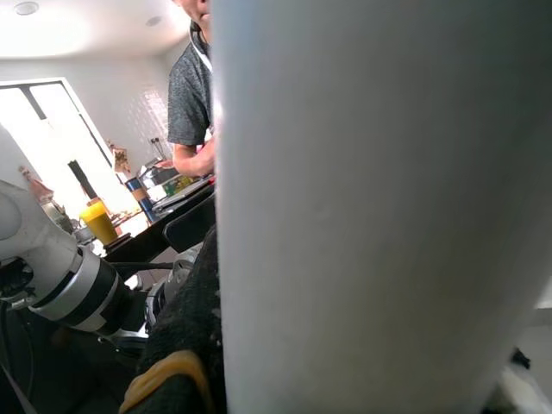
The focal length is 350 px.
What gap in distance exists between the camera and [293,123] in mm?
68

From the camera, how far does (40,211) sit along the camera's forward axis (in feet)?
0.892

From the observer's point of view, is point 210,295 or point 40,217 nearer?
point 210,295

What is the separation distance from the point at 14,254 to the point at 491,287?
0.953 ft

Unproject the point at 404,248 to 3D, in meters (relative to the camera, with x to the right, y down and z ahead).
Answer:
(0.022, 0.008, 0.061)

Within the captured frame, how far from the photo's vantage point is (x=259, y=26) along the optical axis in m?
0.069

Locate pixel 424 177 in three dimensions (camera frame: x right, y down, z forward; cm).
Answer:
(2.5, -0.4, 5.9)

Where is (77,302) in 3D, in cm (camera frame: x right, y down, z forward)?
(-16.5, 8.2, 28.5)

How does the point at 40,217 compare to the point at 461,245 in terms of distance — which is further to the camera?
the point at 40,217

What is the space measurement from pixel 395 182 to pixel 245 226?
32mm

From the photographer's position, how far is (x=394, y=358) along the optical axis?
2.58 inches

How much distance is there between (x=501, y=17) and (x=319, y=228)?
0.207 ft

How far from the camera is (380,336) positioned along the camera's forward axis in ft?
0.209

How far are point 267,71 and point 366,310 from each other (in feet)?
0.162

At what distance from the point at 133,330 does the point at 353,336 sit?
296 millimetres

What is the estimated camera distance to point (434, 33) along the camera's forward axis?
63 millimetres

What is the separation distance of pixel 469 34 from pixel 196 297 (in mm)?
79

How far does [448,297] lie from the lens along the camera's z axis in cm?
6.1

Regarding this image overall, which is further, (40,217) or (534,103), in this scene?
(40,217)

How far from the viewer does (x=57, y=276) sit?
0.274 m

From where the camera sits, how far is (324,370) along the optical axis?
0.067 meters
